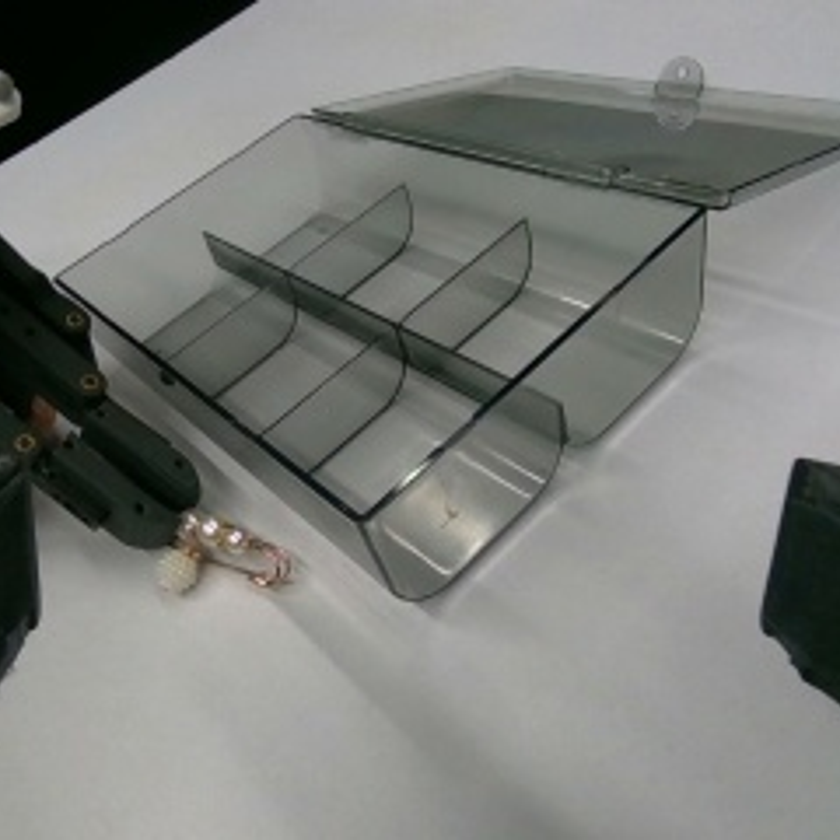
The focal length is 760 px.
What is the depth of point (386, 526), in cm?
16.4
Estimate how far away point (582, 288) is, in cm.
25.0
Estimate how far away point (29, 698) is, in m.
0.210
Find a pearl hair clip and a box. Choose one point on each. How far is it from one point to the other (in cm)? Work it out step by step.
Pearl hair clip: pixel (211, 540), depth ≈ 21.9 cm
Box: pixel (498, 253), depth ≈ 24.4 cm
Difference across the image ≈ 12.5 cm
Depth difference = 24.4 − 21.9 = 2.5 cm
Distance = √(difference across the image² + depth difference²) = √(12.5² + 2.5²) = 12.7 cm
